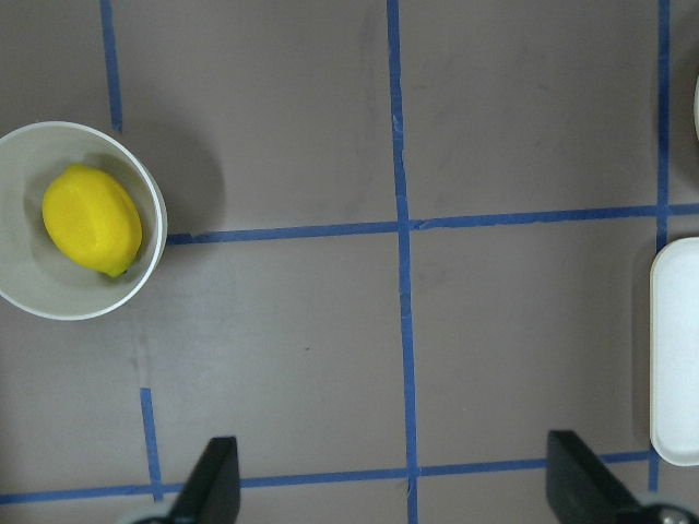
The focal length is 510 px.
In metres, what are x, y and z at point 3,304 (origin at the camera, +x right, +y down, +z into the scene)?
(-0.321, 0.039, 0.466)

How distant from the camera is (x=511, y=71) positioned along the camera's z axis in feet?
1.452

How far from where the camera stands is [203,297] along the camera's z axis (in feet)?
1.524

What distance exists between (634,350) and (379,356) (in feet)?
0.789

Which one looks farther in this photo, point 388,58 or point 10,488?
point 10,488

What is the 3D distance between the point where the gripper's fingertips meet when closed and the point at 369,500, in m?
0.376

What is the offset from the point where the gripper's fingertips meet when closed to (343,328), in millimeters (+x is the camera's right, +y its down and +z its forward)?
(-19, 3, 310)

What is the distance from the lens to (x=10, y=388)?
47.3 centimetres

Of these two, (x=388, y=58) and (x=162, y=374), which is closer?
(x=388, y=58)

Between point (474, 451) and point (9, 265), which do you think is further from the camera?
point (474, 451)

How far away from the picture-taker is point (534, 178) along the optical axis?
1.494 ft

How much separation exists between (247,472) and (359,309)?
0.192 meters

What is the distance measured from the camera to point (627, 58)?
443 millimetres

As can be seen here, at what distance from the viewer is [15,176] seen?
0.412 metres

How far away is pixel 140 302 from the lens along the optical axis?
0.466 m

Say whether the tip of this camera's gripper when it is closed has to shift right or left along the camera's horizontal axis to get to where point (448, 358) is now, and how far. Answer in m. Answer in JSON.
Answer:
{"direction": "right", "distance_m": 0.079}

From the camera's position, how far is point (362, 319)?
469 millimetres

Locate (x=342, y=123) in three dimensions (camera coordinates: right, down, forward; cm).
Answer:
(-0.8, -12.1, 44.5)

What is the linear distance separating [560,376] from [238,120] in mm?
378

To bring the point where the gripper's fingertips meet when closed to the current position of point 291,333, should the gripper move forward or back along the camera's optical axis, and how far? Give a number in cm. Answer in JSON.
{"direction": "forward", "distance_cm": 30.9}

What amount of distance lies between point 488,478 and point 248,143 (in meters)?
0.389

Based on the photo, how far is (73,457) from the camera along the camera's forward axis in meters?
0.482

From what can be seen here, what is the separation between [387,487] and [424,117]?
0.350m

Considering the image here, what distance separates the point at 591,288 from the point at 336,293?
0.772 ft

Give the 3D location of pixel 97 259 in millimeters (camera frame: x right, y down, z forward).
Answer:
(-205, -2, 409)
